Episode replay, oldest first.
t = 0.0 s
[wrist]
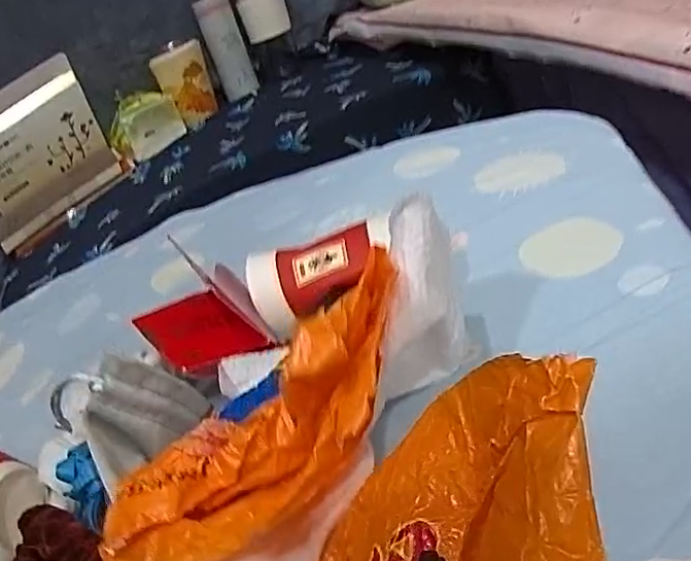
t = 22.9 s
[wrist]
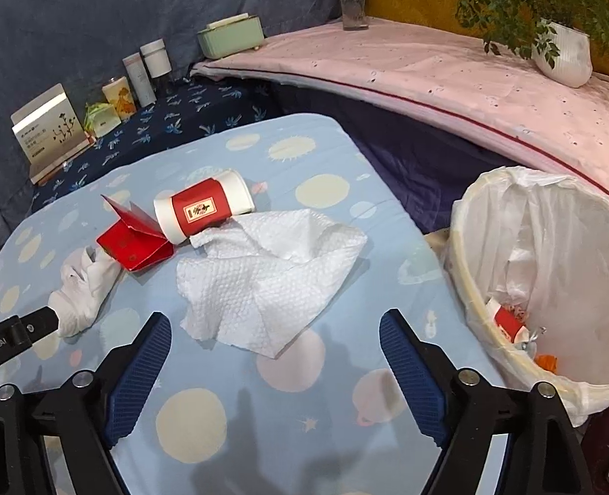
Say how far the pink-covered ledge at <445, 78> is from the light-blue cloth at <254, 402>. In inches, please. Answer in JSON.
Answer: {"answer_in": 20.7}
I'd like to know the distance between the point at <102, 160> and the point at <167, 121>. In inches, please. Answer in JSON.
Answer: {"answer_in": 7.6}
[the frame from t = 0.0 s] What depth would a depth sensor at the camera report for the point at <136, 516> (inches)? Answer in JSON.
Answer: {"answer_in": 7.7}
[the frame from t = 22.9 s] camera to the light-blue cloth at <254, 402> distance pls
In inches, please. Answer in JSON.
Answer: {"answer_in": 6.8}
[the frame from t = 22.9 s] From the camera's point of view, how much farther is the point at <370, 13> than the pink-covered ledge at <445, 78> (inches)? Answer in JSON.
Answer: {"answer_in": 21.3}
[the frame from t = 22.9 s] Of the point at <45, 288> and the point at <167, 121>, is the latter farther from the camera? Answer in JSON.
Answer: {"answer": true}
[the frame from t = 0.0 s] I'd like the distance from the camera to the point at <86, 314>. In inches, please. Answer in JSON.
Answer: {"answer_in": 19.2}
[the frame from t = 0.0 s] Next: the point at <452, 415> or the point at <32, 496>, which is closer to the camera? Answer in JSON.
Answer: {"answer": "point at <452, 415>"}
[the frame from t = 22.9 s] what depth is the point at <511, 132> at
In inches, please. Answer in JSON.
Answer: {"answer_in": 11.3}
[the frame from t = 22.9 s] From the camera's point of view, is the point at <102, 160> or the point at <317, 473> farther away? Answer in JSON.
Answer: {"answer": "point at <102, 160>"}
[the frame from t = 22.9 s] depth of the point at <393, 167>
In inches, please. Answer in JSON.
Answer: {"answer_in": 27.0}
